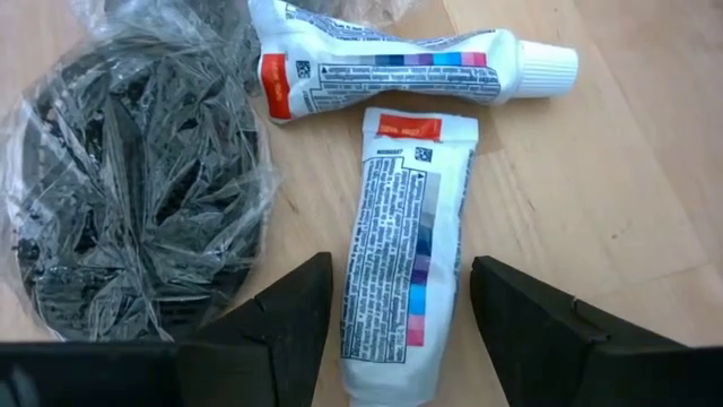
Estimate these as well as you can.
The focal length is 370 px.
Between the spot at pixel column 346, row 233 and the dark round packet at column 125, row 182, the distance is 2.4 inches.
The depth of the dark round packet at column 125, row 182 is 3.8 inches.
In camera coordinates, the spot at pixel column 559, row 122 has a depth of 4.7 inches.
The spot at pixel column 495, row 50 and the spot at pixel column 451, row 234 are 2.1 inches apart.
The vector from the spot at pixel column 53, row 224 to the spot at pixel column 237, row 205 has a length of 2.0 inches.
